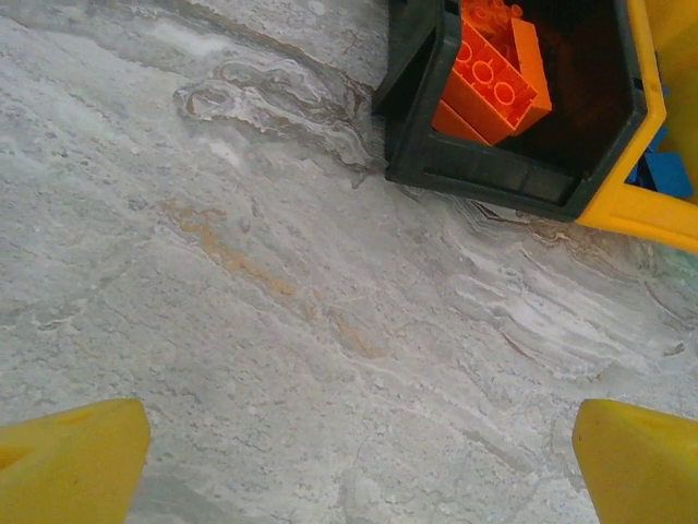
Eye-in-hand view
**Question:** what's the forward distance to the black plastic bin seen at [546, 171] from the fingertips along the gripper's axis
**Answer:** Approx. 15.6 cm.

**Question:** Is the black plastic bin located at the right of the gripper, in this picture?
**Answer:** Yes.

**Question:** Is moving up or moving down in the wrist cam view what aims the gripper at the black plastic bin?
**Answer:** Up.

